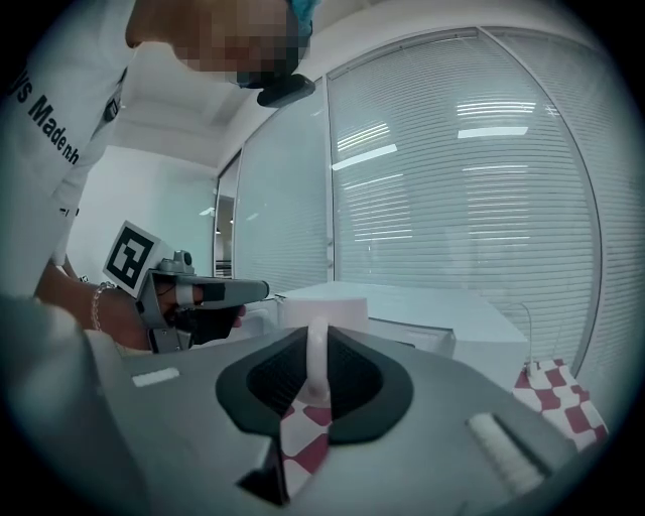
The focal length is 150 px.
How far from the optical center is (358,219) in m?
0.645

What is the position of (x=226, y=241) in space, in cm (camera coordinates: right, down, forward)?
(-176.1, -26.0, 250.2)

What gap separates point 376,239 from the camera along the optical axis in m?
0.597

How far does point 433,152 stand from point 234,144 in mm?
2460

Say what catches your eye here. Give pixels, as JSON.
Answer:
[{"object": "white handle", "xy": [316, 364]}, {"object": "cup", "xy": [324, 306]}, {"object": "microwave", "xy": [432, 314]}]

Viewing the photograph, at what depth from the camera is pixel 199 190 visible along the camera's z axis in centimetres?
197.7

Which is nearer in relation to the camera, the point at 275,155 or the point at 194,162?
the point at 275,155

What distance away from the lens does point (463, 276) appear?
0.408 meters

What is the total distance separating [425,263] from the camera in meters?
0.487

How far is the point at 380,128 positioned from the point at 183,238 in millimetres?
2757

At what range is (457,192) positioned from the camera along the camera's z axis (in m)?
0.415

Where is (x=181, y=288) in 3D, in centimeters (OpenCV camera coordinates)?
(-14.4, 3.4, 12.1)

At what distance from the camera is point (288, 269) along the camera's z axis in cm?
90.2

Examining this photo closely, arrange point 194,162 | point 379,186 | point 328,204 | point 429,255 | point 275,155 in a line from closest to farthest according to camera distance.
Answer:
point 429,255 → point 379,186 → point 328,204 → point 275,155 → point 194,162

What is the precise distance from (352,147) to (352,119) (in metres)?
0.203

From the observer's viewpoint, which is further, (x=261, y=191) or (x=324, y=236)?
(x=261, y=191)

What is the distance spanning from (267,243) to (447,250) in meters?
1.040

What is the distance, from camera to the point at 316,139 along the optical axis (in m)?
0.789
